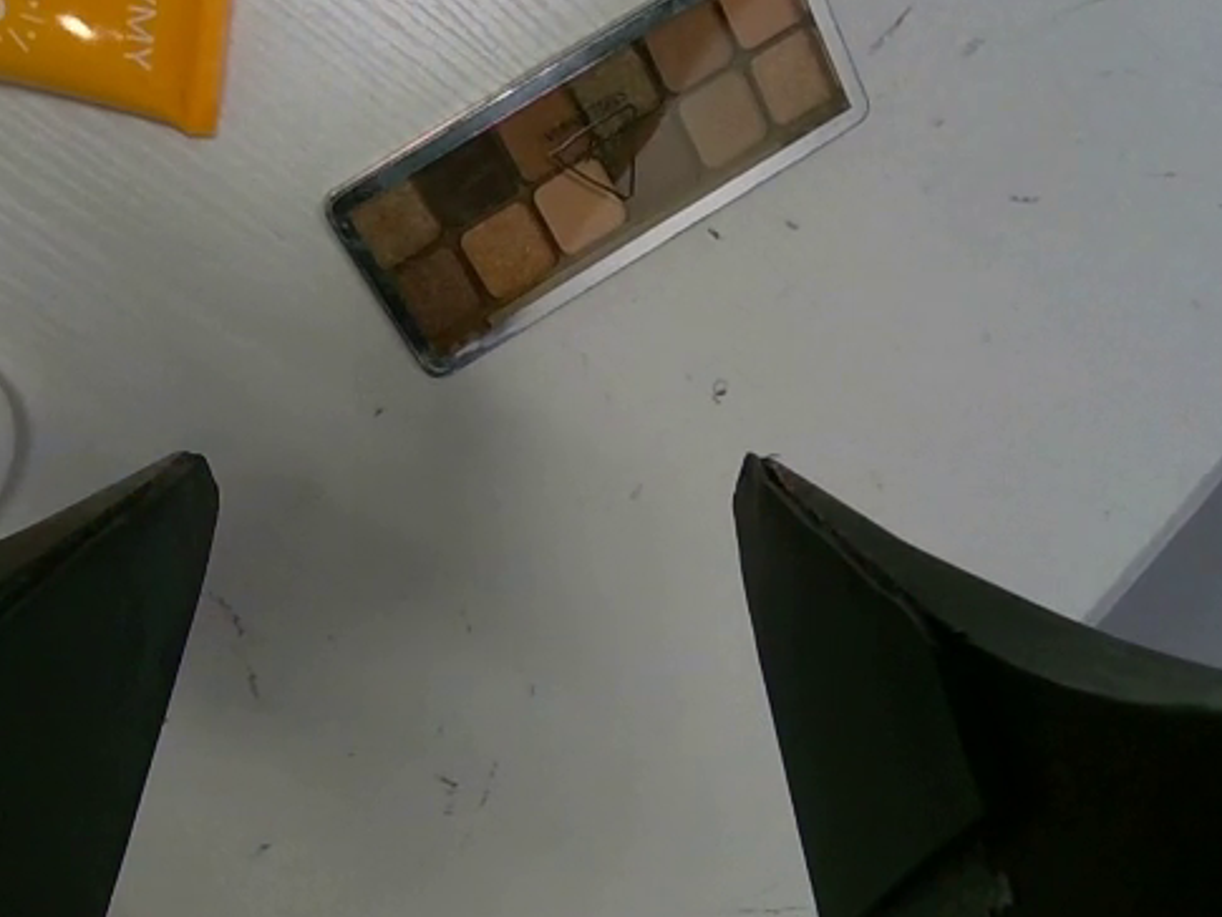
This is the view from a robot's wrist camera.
How far should the jaws open to grab the brown palette at [472, 227]? Use inches. Format: JSON
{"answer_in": 1.9}
What's the camera's distance to the brown palette at [472, 227]? Use inches. Format: JSON
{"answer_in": 9.4}
How long is it, the brown palette at [472, 227]? Use inches. Format: JSON
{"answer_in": 5.0}
